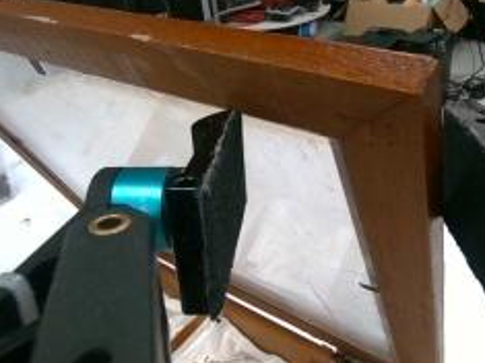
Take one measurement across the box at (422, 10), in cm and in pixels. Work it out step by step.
Physical size ≈ 70.5 cm
Edges: (344, 14), (466, 9)
Apparent size = √((466 - 344)² + (14 - 9)²) = 122 px
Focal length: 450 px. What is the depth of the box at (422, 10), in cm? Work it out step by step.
Distance from the camera = focal length × physical size / apparent size = 450 × 70.5 / 122 = 260.0 cm
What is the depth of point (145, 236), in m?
0.066
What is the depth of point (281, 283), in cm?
20.6
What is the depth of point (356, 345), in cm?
21.3
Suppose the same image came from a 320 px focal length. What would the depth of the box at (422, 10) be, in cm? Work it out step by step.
Distance from the camera = focal length × physical size / apparent size = 320 × 70.5 / 122 = 184.9 cm
